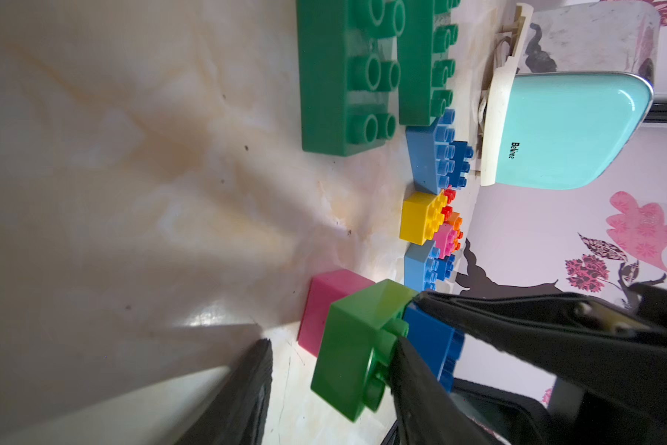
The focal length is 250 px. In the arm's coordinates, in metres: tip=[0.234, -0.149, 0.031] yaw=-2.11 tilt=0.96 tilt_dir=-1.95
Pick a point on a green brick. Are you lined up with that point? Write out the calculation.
Green brick: pixel (354, 347)
Spot straight below the gripper: (328, 354)
Offset right in the image ≈ -0.001 m
Offset up in the image ≈ 0.011 m
Image right, in the arm's axes = (cos(yaw), sin(yaw)) = (cos(-2.11), sin(-2.11)) = (-0.513, -0.858)
Image up, in the arm's axes = (-sin(yaw), cos(yaw)) = (0.858, -0.513)
Move = offset right × image right + offset up × image up = -0.001 × (-0.513, -0.858) + 0.011 × (0.858, -0.513) = (0.010, -0.005) m
New position = tip + move = (0.234, -0.149) + (0.010, -0.005) = (0.244, -0.154) m
Length of the move = √(0.010² + (-0.005)²) = 0.011 m
Lined up (within 0.02 m)? 0.011 < 0.02, so yes
